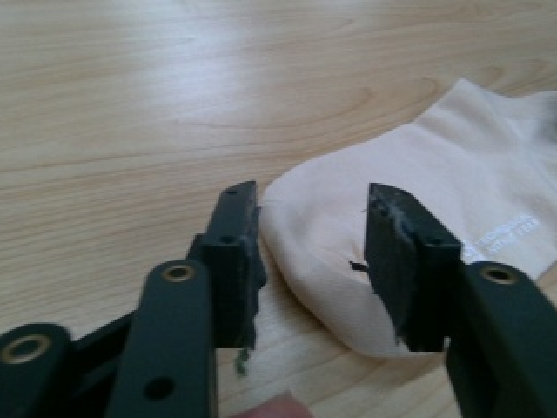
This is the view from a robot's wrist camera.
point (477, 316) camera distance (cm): 6.3
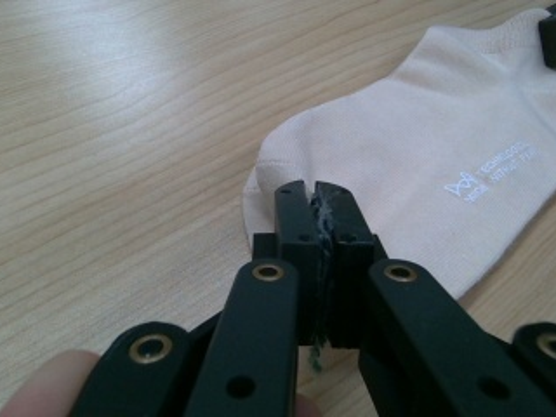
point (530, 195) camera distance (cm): 13.2
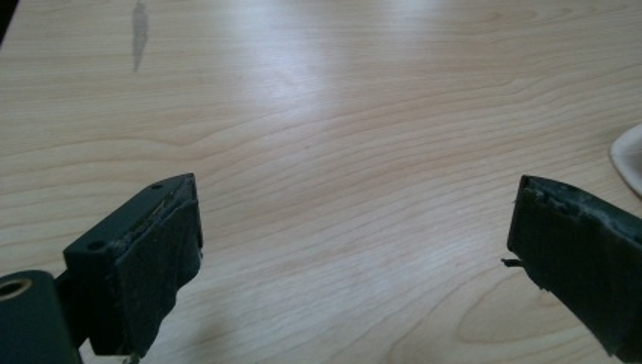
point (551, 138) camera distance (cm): 19.1
